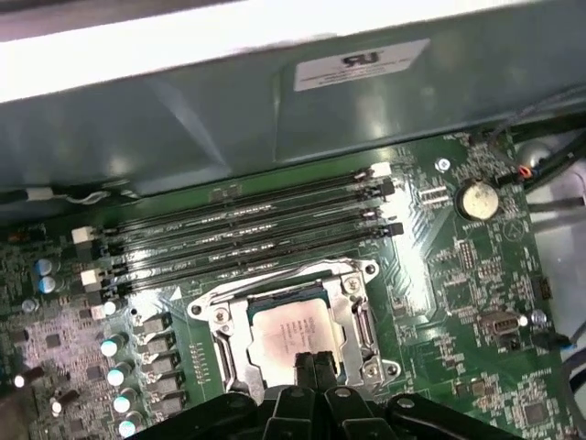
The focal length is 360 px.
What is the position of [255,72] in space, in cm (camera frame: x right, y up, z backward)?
(-0.8, 3.3, -7.8)

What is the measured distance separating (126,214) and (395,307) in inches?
5.95

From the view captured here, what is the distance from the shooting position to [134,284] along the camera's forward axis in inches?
7.38

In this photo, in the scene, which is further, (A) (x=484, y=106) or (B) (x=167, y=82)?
(A) (x=484, y=106)

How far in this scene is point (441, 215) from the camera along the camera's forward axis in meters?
0.20

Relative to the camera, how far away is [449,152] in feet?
0.66

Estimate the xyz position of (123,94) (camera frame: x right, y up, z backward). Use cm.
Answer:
(-3.6, 2.8, -7.7)

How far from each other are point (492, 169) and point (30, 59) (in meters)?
0.21

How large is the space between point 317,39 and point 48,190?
0.478 ft

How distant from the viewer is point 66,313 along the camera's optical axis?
0.19 metres

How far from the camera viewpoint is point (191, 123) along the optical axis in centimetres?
10.3

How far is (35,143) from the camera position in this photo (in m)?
0.10

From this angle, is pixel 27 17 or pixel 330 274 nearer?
pixel 27 17

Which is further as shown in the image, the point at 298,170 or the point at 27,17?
the point at 298,170

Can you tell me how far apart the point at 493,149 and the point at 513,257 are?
6.2 cm

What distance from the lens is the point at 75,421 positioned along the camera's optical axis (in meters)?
0.19

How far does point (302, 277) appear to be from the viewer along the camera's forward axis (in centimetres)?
19.1
